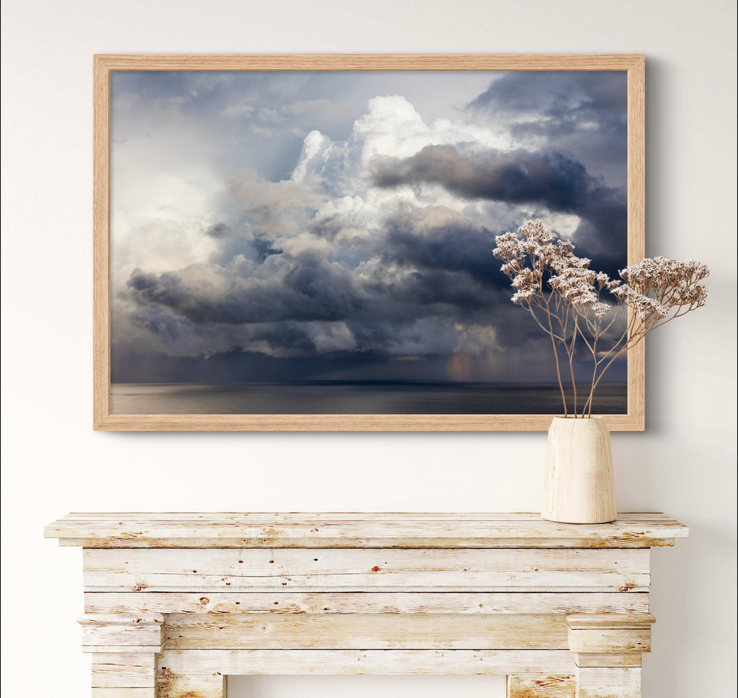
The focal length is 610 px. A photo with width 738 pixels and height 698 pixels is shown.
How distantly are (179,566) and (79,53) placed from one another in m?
1.17

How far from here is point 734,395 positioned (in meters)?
1.39

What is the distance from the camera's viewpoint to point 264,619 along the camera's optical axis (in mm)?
1305

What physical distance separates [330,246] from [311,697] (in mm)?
1016

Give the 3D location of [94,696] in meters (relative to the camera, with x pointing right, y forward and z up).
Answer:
(-0.57, 1.26, -0.72)

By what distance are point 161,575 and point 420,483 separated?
23.0 inches

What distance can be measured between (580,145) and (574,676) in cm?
117

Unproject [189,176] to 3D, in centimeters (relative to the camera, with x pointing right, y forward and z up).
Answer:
(-41, 139, 39)

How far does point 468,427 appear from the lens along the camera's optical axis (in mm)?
1367

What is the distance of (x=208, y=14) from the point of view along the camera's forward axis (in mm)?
1399

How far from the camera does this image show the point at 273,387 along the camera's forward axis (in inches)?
54.3

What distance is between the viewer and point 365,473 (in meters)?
1.39

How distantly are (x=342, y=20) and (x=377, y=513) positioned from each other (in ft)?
3.70

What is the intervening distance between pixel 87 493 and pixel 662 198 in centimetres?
147

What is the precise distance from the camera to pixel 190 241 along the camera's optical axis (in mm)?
1388

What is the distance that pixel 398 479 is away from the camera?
1.39 metres

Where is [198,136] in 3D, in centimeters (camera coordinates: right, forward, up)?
(-39, 140, 49)

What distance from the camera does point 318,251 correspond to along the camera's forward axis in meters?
1.38
